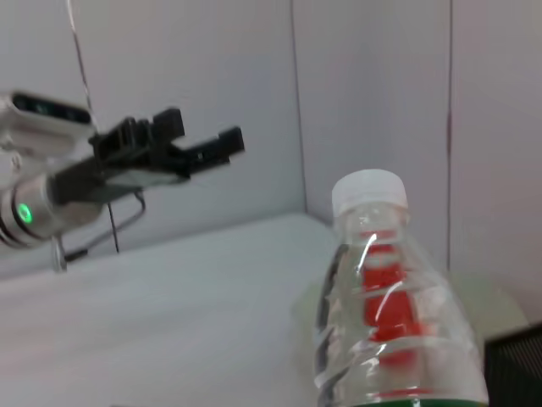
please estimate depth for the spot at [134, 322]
Somewhere near 63.9 cm.
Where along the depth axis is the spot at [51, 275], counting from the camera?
80.6 cm from the camera.
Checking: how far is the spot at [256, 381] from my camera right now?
50.4 cm.
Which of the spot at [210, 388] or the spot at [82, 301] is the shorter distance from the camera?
The spot at [210, 388] sits closer.
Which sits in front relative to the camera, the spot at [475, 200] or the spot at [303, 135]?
That would be the spot at [475, 200].
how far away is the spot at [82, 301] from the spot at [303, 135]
Approximately 49.8 cm.
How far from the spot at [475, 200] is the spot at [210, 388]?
It comes to 36.3 cm.
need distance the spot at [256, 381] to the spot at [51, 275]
I get 45.2 cm.
